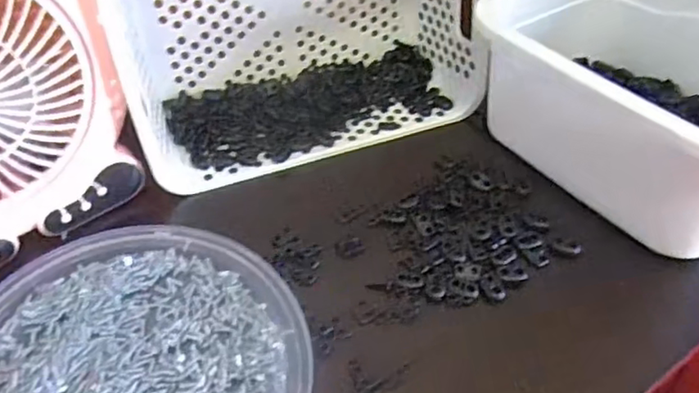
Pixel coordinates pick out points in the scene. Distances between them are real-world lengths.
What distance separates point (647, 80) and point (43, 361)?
1.804ft

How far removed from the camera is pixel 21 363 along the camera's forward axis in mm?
395

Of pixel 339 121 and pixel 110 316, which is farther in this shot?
pixel 339 121

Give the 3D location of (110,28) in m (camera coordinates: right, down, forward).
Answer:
(-0.174, -0.122, 0.427)

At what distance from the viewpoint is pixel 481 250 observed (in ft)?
1.499

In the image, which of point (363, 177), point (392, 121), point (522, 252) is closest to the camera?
point (522, 252)

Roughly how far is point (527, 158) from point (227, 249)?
0.262 metres

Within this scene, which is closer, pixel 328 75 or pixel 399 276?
pixel 399 276

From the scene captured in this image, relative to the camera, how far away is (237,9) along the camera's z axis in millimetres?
558

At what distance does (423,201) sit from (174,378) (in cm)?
23.2

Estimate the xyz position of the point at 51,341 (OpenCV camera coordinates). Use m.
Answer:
(-0.201, 0.097, 0.407)

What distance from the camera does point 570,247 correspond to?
46.1 centimetres

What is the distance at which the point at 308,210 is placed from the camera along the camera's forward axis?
0.500 meters

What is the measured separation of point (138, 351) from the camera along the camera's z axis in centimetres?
40.2

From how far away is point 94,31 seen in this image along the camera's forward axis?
0.434 m

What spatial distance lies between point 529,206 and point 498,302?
0.320ft

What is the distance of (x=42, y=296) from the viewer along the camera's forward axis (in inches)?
16.77

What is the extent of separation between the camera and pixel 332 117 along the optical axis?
0.580m

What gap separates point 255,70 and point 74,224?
0.227m

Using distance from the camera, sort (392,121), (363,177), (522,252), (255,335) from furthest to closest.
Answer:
(392,121), (363,177), (522,252), (255,335)

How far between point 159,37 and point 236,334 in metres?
0.292

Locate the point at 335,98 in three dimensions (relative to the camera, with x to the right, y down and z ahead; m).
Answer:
(-0.014, -0.098, 0.598)
